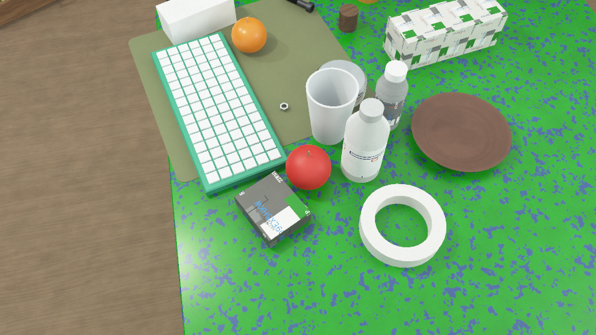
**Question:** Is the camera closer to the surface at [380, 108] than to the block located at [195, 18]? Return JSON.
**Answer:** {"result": true}

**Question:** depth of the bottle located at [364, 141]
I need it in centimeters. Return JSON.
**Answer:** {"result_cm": 60.4}

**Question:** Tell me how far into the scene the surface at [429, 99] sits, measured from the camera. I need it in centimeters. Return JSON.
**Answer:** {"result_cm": 74.6}

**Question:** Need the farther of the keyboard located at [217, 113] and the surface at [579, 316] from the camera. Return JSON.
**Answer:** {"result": "keyboard located at [217, 113]"}

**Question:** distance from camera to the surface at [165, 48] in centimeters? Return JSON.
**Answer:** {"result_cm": 81.2}

